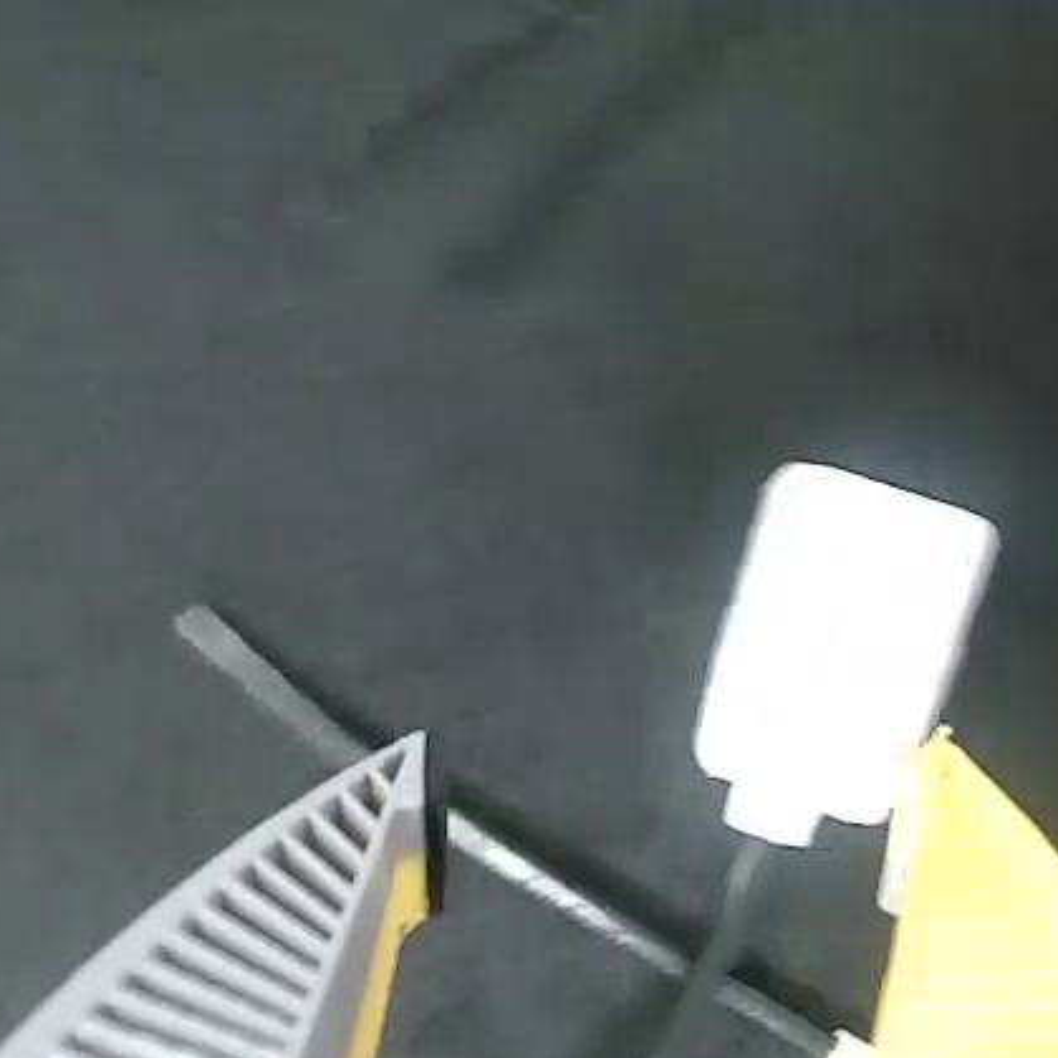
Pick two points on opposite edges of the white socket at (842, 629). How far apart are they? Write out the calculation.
Actual size ≈ 5.9 cm
Endpoints: (772, 841), (891, 487)
Apparent size = √((891 − 772)² + (841 − 487)²) = 373 px
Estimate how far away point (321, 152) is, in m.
0.198
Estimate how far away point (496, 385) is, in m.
0.195
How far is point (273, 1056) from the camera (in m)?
0.084
